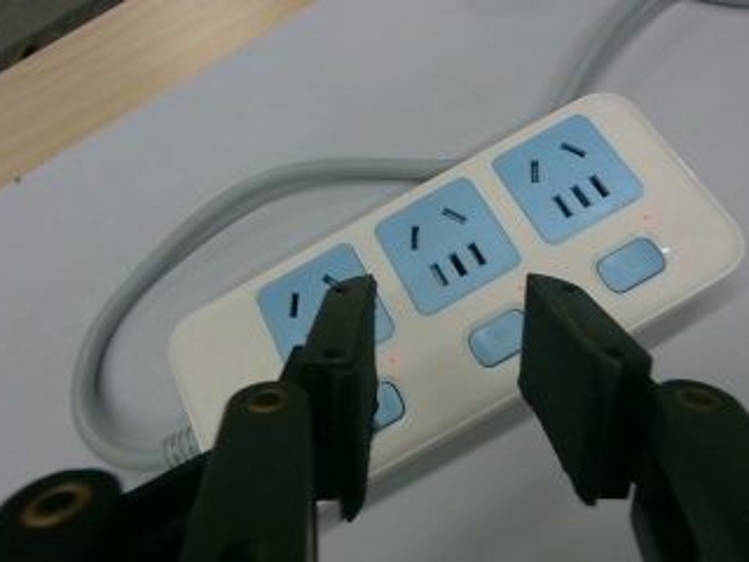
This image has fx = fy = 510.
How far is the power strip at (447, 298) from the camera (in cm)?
15.6
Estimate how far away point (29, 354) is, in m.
0.199
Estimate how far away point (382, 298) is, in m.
0.152
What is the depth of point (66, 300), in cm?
20.4
